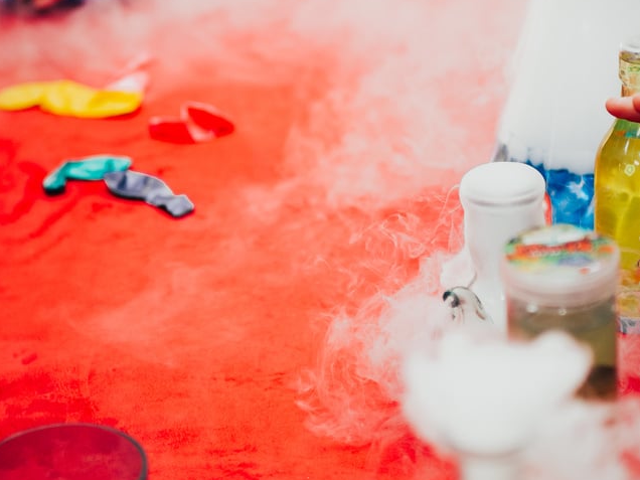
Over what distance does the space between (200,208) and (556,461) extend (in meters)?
0.90

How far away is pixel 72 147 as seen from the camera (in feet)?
5.54

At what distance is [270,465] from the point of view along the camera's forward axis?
944 mm

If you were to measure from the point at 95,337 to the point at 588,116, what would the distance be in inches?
23.0

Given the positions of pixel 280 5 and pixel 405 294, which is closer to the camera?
pixel 405 294

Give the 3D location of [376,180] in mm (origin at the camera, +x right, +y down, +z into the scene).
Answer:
(77, -80, 1445)

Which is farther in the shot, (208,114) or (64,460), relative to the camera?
(208,114)

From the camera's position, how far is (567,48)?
1.12 m

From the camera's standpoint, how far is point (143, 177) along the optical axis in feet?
5.01

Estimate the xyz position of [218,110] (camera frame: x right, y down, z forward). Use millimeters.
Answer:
(-164, -211, 1761)

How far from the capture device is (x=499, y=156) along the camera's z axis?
3.87 feet

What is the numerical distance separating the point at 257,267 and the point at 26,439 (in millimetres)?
614

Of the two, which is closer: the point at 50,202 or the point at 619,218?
the point at 619,218

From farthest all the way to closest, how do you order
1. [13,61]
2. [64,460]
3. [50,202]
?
[13,61] > [50,202] > [64,460]

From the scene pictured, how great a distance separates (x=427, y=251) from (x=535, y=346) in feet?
2.07

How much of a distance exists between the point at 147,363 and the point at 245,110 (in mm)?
734

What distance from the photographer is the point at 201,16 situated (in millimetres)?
2279

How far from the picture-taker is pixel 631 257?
100cm

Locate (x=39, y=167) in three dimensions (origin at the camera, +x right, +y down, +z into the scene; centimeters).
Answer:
(-42, -11, 163)

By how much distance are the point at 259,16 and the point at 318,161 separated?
77cm

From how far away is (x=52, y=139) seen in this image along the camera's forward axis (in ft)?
5.67

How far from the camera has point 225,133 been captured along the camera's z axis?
1.70 m

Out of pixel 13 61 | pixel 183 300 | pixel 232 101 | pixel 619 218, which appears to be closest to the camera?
pixel 619 218
